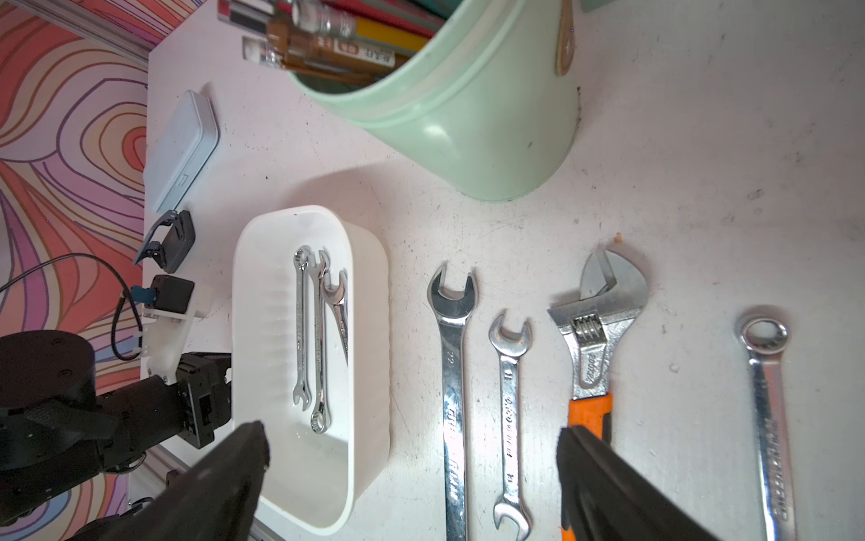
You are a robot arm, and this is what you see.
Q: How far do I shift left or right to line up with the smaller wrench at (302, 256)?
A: left by 0.138 m
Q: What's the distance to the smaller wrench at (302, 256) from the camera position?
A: 0.351 m
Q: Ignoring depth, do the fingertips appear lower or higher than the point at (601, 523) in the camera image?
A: higher
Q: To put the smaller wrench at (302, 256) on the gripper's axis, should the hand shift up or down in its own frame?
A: down
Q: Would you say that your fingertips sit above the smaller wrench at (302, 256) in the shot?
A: no
